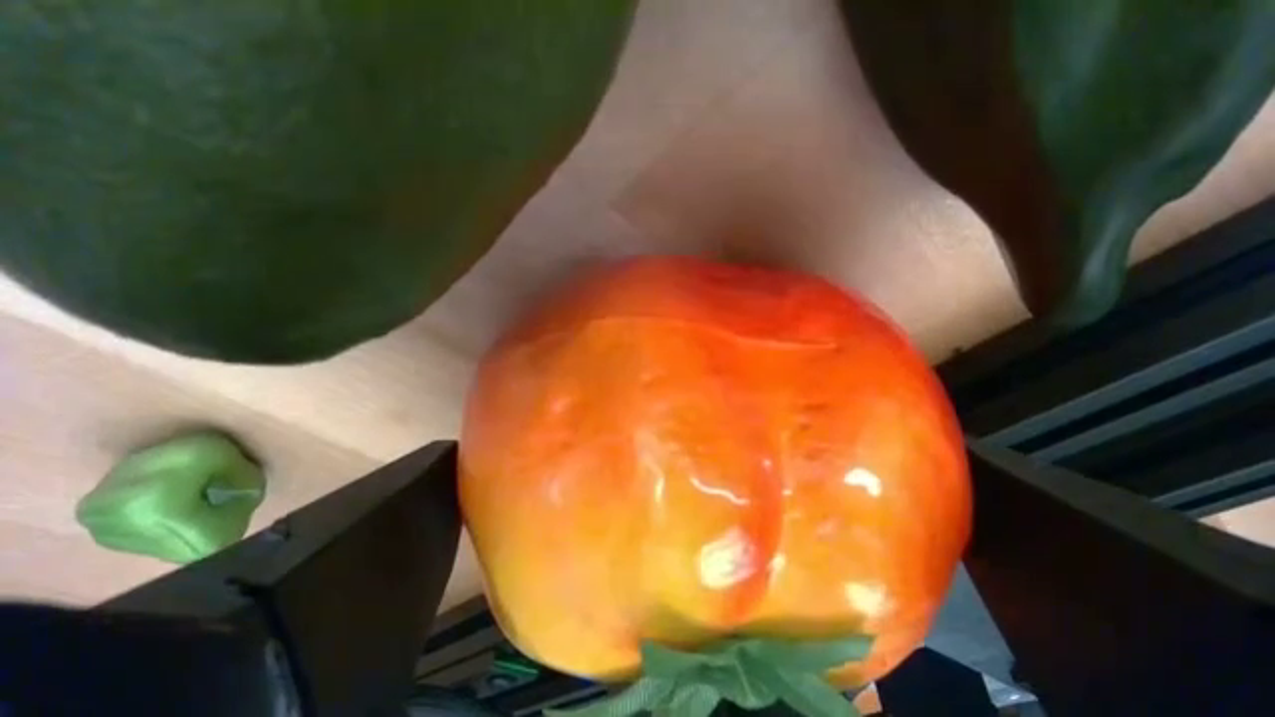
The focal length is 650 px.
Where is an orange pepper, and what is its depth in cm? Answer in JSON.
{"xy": [712, 475], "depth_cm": 7.4}
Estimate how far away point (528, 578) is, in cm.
8.4
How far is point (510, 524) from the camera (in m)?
0.084
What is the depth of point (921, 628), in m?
0.085
